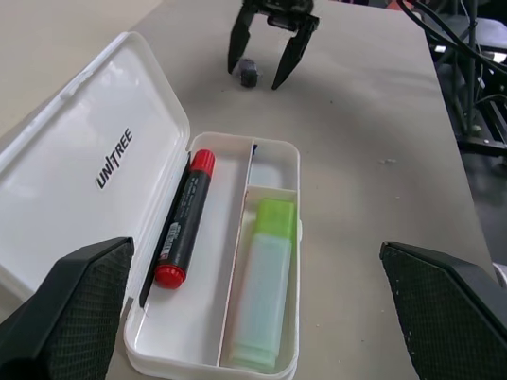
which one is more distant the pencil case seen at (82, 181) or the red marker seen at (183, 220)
The red marker.
